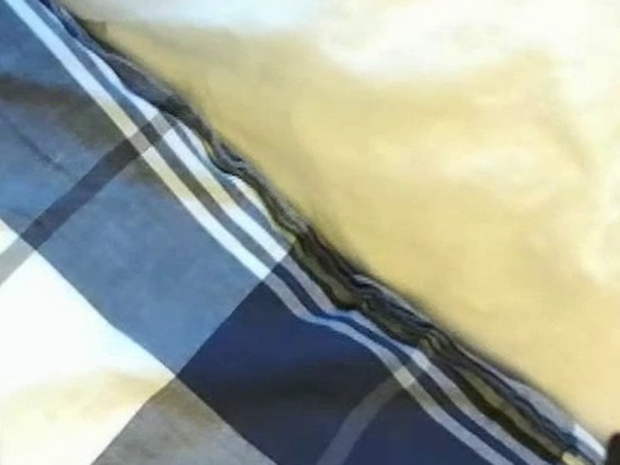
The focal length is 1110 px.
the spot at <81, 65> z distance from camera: 0.42 m
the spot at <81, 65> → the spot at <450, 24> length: 0.13 m
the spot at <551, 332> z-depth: 0.49 m
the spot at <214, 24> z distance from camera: 0.43 m
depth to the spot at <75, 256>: 0.42 m
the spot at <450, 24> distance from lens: 0.43 m
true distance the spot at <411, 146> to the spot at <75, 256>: 0.14 m
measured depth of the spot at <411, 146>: 0.45 m
